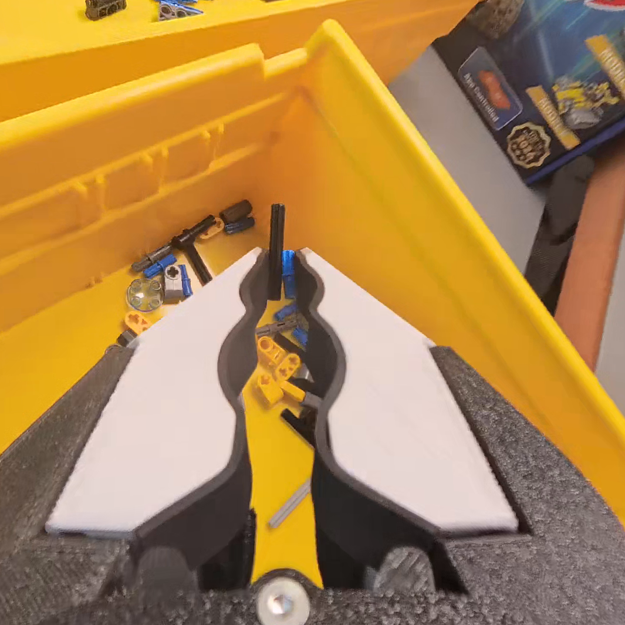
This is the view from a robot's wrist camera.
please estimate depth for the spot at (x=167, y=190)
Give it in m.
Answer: 0.175 m
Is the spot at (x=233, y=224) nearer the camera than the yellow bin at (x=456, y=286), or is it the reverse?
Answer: The yellow bin at (x=456, y=286)
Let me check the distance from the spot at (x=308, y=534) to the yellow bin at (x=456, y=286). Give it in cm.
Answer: 12.6 cm
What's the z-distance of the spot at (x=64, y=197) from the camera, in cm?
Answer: 13.5 cm
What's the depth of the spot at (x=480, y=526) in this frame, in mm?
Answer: 66 mm
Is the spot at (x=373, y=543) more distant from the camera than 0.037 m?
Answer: Yes
